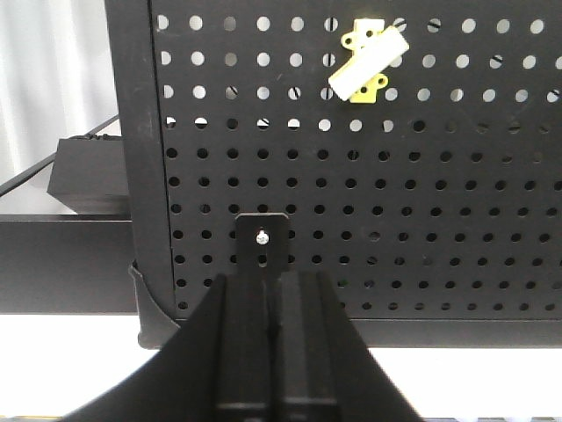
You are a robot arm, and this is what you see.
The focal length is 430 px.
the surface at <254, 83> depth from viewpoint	212 mm.
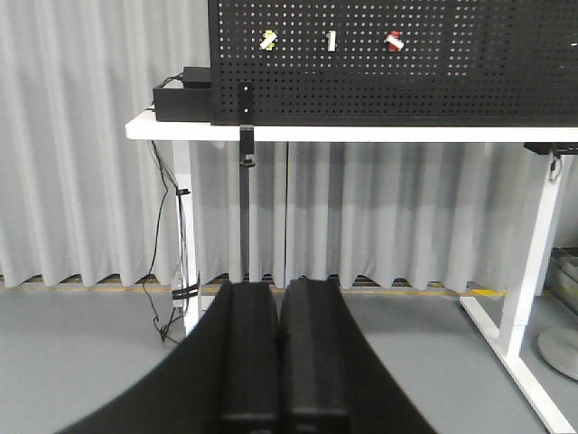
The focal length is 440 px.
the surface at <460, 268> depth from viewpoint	1838 mm.
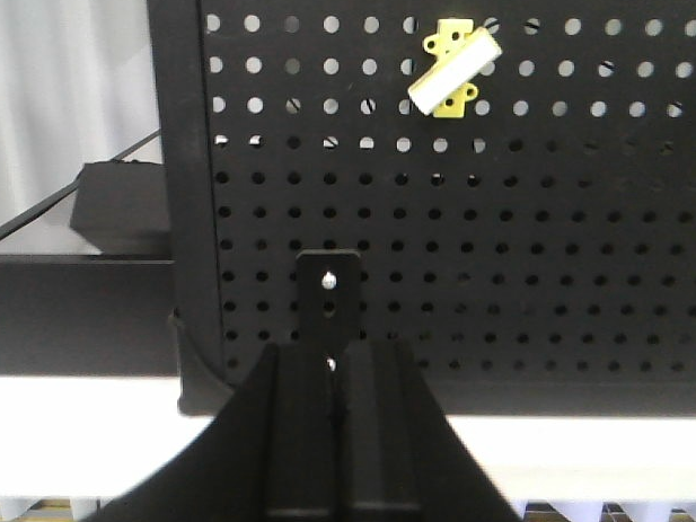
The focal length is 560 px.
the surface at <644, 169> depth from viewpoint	242 mm.
